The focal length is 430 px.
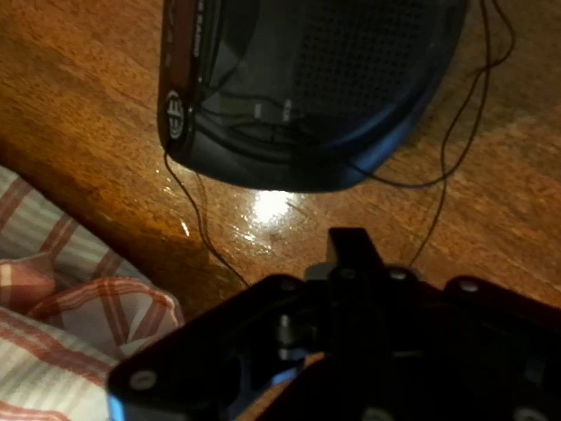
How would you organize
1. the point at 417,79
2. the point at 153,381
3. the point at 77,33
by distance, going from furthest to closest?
the point at 77,33
the point at 417,79
the point at 153,381

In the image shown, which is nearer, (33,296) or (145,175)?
(33,296)

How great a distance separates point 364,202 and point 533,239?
0.277 feet

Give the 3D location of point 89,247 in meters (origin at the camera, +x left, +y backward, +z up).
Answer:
(0.098, -0.217, -0.019)

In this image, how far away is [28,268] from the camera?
0.184 metres

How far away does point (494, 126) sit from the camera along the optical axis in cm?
19.2

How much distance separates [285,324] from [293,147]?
6.5cm

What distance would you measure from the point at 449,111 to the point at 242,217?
0.109 metres

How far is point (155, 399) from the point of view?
8.1 cm

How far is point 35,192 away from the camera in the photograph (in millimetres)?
215

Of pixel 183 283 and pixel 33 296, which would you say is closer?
pixel 33 296

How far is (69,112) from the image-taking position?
0.203m

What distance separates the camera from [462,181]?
20.4 centimetres

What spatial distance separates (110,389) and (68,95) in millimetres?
164

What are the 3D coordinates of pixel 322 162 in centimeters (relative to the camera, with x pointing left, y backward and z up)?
(-1.5, -15.6, 1.7)

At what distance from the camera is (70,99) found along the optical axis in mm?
200

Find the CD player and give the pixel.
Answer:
(322, 88)

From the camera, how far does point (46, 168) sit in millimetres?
217
